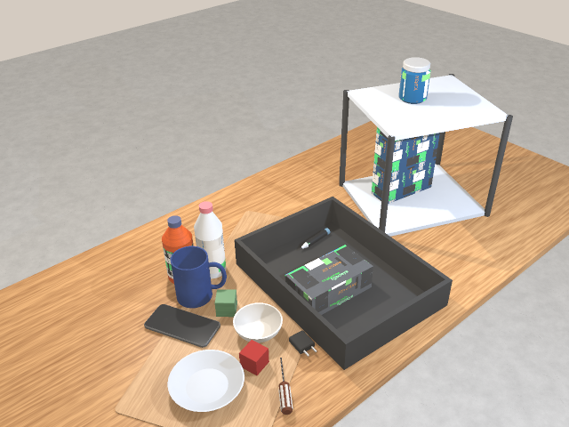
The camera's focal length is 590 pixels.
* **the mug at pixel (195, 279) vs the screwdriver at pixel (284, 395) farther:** the mug
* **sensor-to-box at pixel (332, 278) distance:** 1.3 metres
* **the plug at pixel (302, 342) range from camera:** 1.2 metres
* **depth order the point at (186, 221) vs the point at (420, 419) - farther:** the point at (420, 419)
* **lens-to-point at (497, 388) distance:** 2.2 metres
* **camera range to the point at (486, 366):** 2.3 metres
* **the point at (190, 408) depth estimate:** 1.1 metres
